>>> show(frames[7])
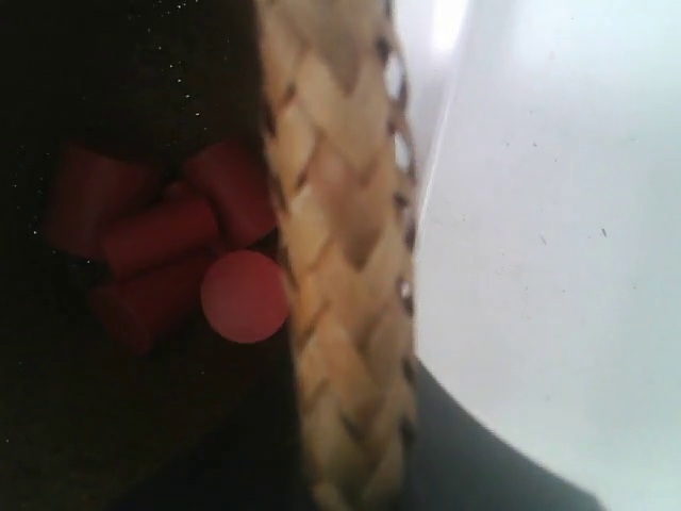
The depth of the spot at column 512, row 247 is 32.2 cm.
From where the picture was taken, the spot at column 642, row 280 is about 31.6 cm away.
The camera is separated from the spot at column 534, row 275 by 32.2 cm.
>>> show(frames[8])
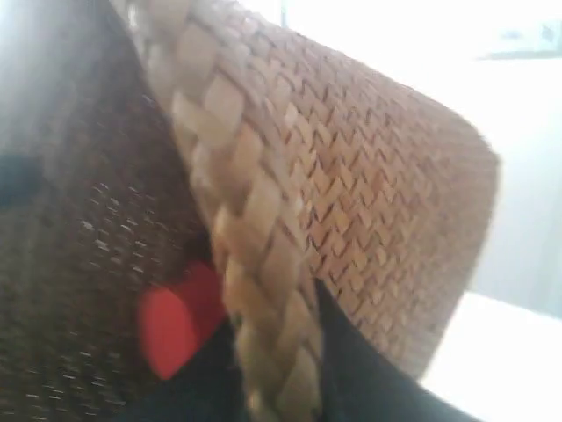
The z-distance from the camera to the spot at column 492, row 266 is 76.7 cm.
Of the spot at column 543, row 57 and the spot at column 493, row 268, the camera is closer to the spot at column 543, row 57.
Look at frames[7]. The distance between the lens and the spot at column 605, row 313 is 31.9 cm.
